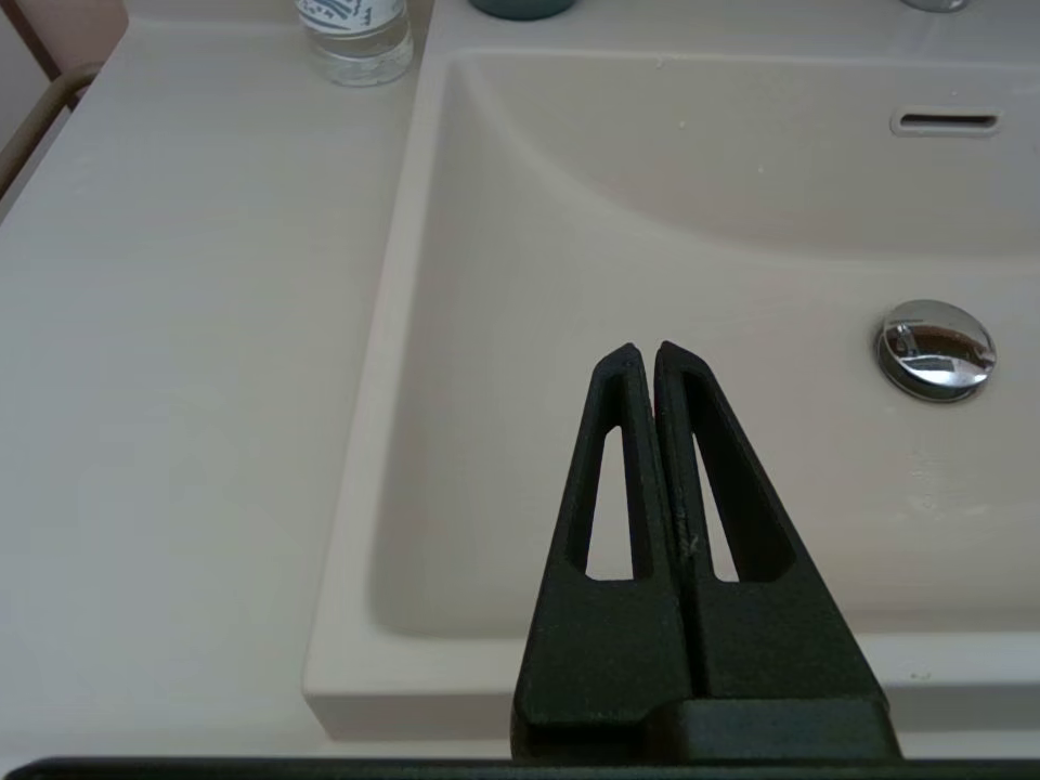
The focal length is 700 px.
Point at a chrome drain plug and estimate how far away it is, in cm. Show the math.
Pixel: (936, 351)
Opposite edges: (879, 324), (988, 378)
Span in pixels = √((988 − 879)² + (378 − 324)²) = 122 px
Physical span ≈ 7.0 cm
Distance from the camera = focal length × physical span ÷ span in pixels = 700 × 7.0 ÷ 122 = 40.2 cm
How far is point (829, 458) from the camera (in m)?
0.396
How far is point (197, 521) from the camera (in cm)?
29.5
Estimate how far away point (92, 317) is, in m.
0.350
